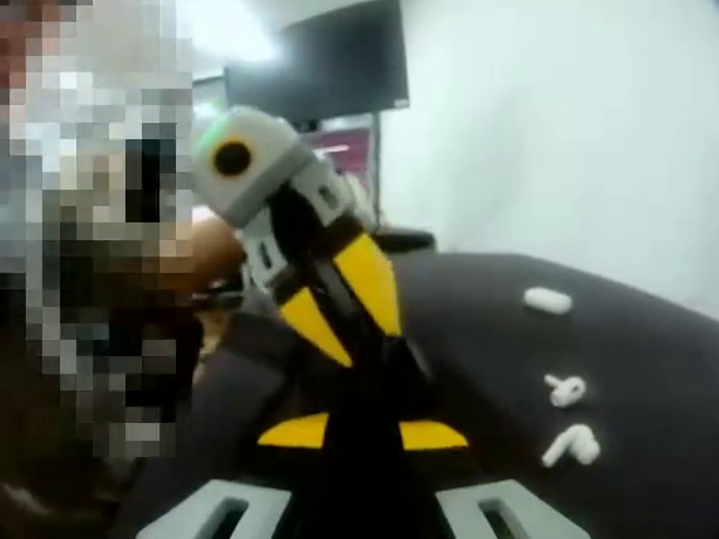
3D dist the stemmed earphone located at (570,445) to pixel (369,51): 0.848m.
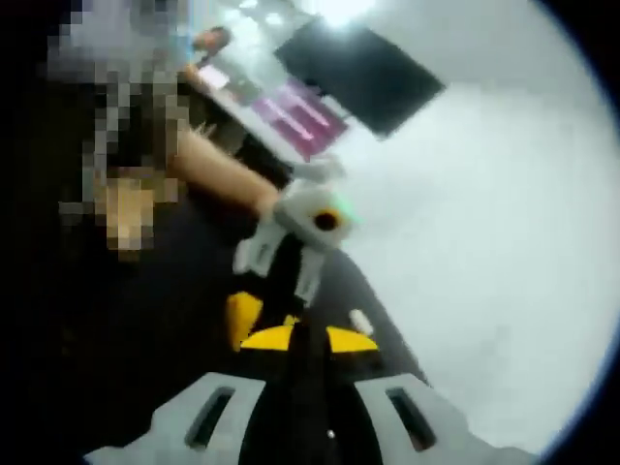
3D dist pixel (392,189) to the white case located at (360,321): 0.812m.
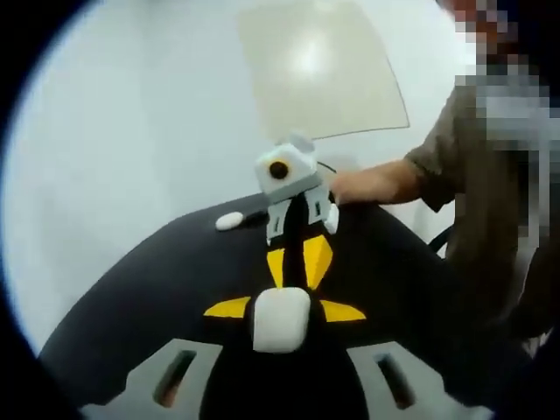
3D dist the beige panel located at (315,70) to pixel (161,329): 0.804m.
